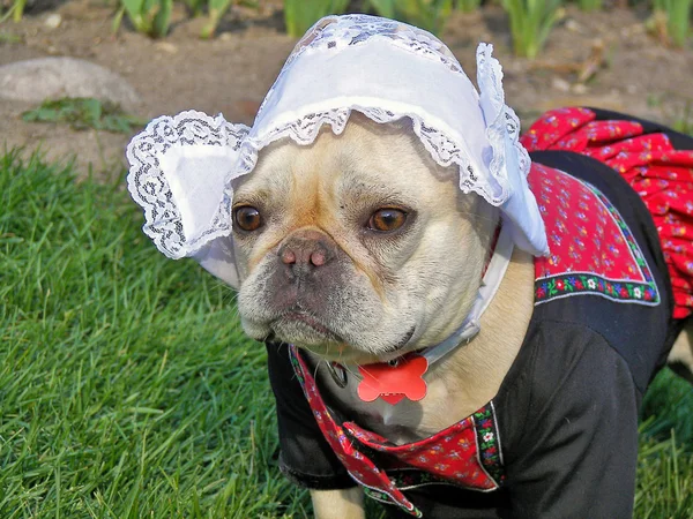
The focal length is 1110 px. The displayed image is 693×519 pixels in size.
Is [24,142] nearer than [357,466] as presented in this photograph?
No

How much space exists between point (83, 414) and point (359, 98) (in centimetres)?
120

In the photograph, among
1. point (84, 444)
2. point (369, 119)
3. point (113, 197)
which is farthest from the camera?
point (113, 197)

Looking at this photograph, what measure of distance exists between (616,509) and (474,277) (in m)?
0.53

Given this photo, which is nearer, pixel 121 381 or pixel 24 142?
pixel 121 381

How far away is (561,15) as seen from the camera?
6.11 meters

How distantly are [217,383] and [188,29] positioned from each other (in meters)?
2.63

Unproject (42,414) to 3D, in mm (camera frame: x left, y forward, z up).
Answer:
(738, 2701, -377)

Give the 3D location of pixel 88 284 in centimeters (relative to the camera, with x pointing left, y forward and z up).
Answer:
(75, 325, -7)

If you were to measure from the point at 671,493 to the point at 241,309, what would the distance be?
53.1 inches

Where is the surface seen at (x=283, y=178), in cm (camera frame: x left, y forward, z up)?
(12, 207, 15)

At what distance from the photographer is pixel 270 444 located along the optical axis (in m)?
2.94

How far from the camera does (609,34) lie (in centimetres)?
612

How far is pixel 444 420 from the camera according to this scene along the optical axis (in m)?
2.31

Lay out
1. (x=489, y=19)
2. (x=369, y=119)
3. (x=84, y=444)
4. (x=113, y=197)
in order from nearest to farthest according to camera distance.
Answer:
(x=369, y=119), (x=84, y=444), (x=113, y=197), (x=489, y=19)

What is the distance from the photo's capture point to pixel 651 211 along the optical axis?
274 centimetres

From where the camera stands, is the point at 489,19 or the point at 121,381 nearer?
the point at 121,381

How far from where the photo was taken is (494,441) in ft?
7.35

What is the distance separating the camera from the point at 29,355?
112 inches

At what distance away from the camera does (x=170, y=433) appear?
282cm

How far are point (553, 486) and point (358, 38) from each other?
949mm

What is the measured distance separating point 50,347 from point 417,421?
1.11m

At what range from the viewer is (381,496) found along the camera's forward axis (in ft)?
8.29
